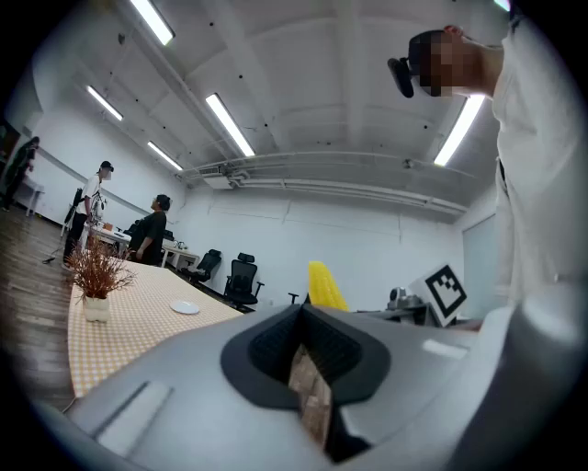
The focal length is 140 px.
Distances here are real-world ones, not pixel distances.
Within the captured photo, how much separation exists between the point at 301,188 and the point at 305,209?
0.491 m

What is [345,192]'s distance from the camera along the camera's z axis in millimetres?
2510

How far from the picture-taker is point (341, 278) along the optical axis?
236.3 cm

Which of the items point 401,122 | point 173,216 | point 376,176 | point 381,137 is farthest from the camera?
point 173,216

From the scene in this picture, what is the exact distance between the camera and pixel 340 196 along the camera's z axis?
2.928 meters

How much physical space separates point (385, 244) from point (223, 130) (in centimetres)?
406.9

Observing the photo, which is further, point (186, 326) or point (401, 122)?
point (401, 122)

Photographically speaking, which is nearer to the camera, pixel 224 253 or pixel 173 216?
pixel 224 253

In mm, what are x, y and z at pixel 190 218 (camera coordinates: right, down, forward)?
(-3495, -502, 3928)

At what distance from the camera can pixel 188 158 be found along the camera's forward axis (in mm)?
3267

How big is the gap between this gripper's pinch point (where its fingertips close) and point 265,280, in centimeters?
277.8

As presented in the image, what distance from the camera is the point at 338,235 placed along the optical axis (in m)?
2.635

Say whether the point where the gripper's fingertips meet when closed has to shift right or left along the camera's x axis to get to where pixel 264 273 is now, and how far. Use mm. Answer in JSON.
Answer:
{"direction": "left", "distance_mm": 662}

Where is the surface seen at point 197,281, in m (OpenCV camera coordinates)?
(-2.295, 1.119, 2.714)

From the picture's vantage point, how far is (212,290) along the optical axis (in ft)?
9.355

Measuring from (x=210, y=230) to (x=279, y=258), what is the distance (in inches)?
88.57

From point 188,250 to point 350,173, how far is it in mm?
4817

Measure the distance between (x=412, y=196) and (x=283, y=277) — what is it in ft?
9.316

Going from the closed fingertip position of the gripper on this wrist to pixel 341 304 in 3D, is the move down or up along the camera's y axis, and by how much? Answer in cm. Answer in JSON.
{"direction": "down", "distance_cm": 3.7}

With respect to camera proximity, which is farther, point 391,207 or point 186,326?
point 391,207

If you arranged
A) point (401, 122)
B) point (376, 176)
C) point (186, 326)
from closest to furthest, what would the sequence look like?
point (186, 326), point (401, 122), point (376, 176)

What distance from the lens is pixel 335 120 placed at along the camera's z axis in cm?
208.9

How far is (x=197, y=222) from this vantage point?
3772 mm

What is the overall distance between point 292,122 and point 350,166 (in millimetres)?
1582

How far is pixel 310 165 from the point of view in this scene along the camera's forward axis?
2739mm

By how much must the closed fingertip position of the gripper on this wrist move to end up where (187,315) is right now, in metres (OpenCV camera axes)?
(-0.503, 0.323, 0.372)

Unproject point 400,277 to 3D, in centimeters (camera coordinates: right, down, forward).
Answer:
(187.3, 79.0, 210.3)
